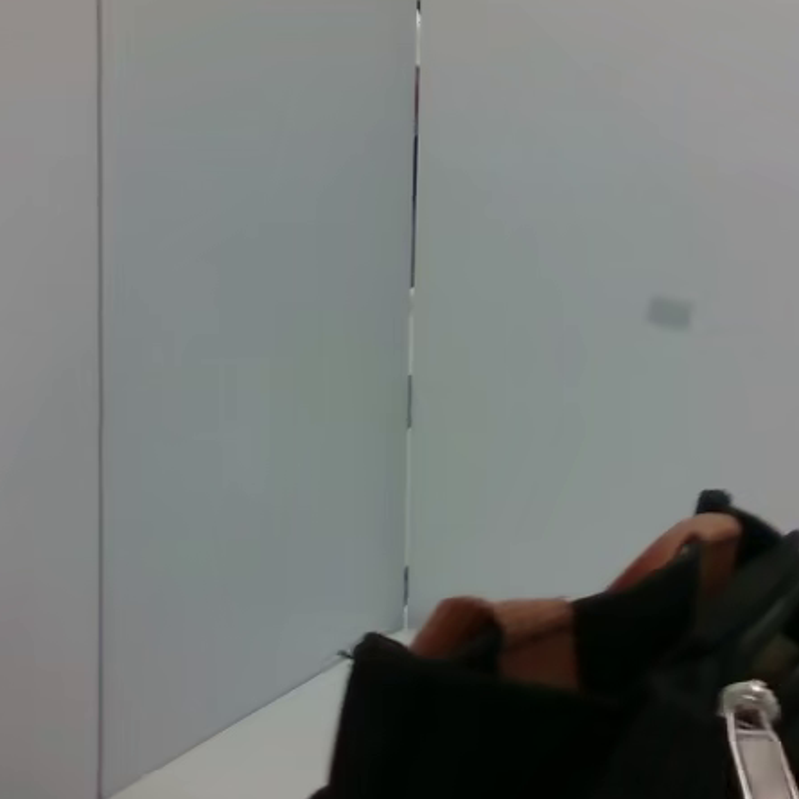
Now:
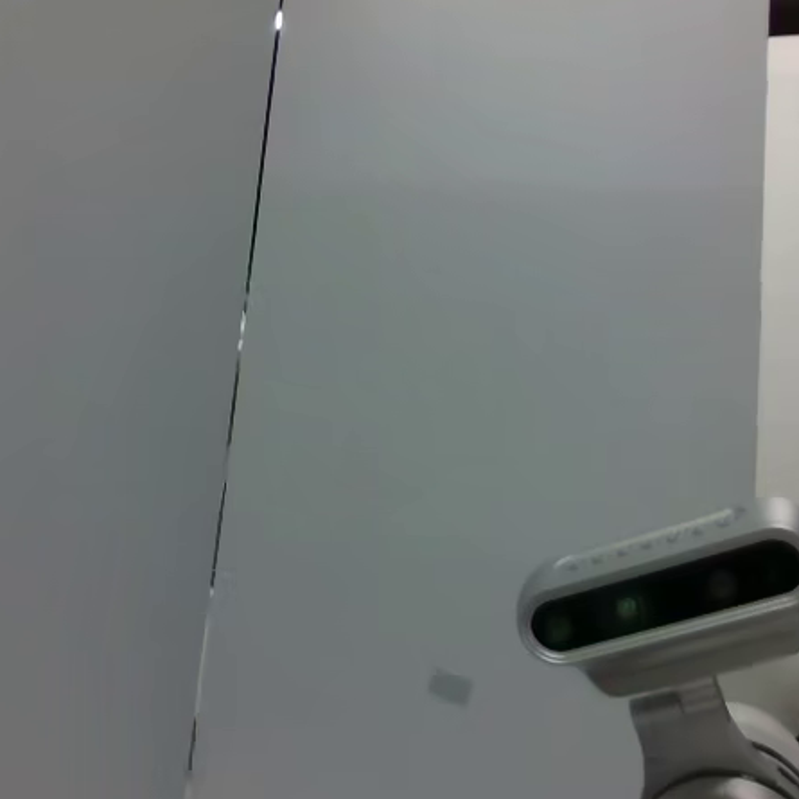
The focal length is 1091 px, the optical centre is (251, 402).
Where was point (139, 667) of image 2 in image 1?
[352, 329]
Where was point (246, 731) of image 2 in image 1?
[462, 383]
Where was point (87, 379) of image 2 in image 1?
[265, 44]
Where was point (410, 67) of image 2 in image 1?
out of view
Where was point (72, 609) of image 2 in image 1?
[282, 275]
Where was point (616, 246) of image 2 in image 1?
out of view
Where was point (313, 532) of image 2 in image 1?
[513, 182]
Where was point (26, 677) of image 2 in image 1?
[248, 337]
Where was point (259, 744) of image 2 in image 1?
[476, 393]
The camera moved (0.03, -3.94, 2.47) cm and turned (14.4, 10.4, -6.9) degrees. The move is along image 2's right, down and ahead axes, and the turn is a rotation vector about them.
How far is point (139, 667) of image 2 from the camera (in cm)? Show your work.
Same point in image 1: (352, 329)
Lens distortion: small
Without the rotation = (352, 329) rotated by (-14.4, -10.4, 6.9) degrees = (144, 607)
Parallax in y = 607 - 667 = -60 px
Pixels from centre = 607 - 402 = 205 px
Depth = (focal length * move down - pixels from centre * move ahead) / parallax = (1091 * (-3.94) - 205 * 2.47) / (-60) = (-4298.54 - 506.35) / (-60) = -4804.89 / (-60) = 80.1 cm
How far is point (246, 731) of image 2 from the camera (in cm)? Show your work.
Same point in image 1: (462, 383)
Lens distortion: small
Without the rotation = (462, 383) rotated by (-14.4, -10.4, 6.9) degrees = (248, 674)
Parallax in y = 674 - 731 = -57 px
Pixels from centre = 674 - 402 = 272 px
Depth = (focal length * move down - pixels from centre * move ahead) / parallax = (1091 * (-3.94) - 272 * 2.47) / (-57) = (-4298.54 - 671.84) / (-57) = -4970.38 / (-57) = 87.2 cm
